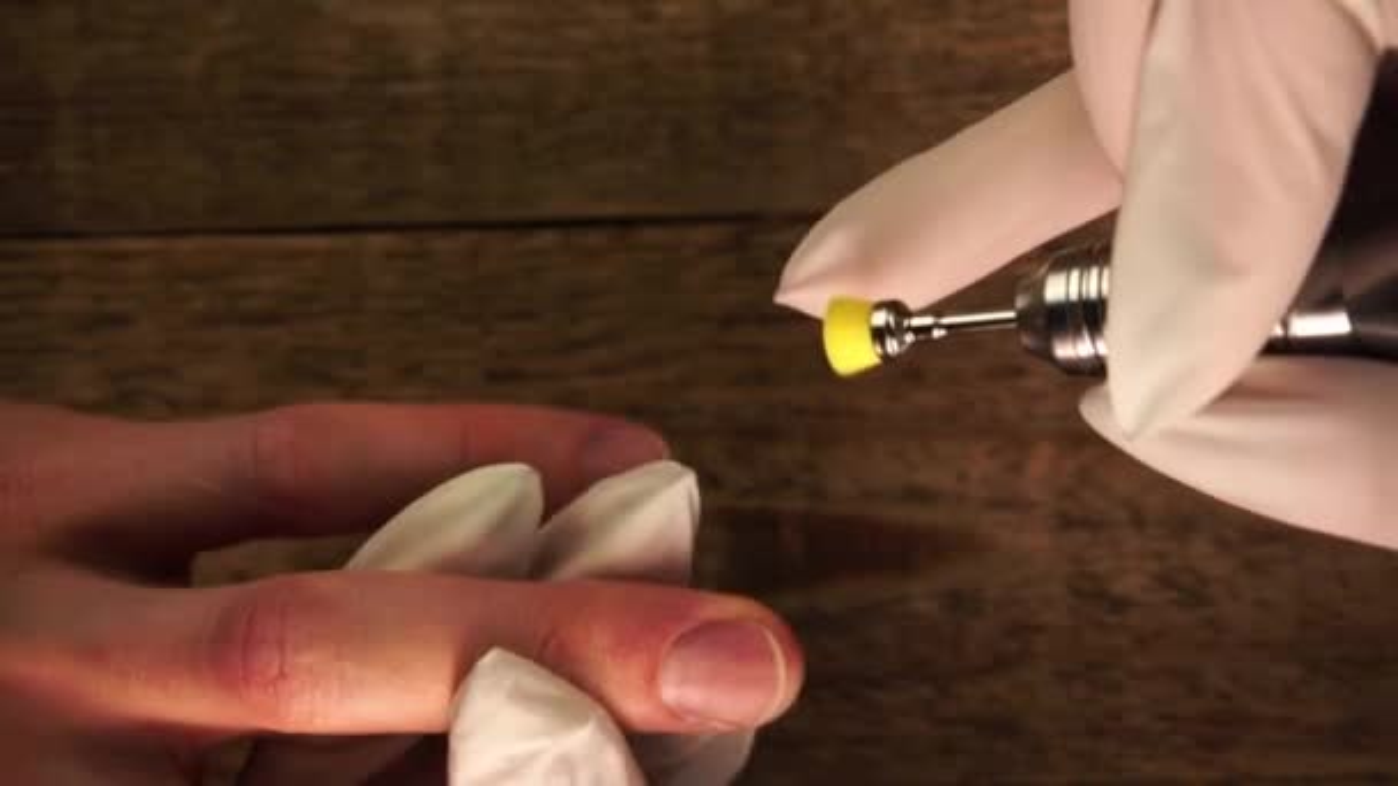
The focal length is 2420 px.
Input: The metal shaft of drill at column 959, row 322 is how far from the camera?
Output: about 11.6 inches
